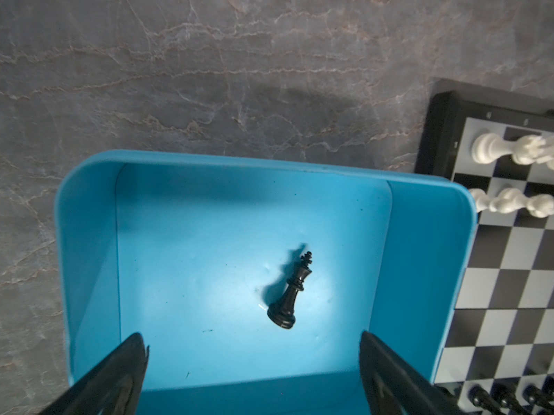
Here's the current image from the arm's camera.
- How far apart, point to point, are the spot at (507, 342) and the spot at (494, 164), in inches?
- 5.8 in
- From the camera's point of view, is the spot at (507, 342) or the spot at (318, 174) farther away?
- the spot at (507, 342)
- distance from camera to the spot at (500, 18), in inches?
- 6.9 in
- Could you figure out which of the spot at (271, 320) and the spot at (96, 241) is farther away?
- the spot at (271, 320)
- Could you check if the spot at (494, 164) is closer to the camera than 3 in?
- no
